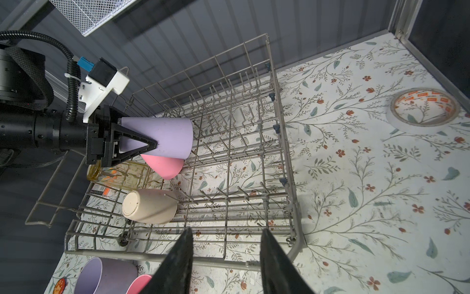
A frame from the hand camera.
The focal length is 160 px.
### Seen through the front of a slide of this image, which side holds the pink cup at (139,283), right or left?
Left.

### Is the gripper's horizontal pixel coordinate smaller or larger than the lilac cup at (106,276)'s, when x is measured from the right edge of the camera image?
Smaller.

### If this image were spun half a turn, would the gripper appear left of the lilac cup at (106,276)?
Yes.

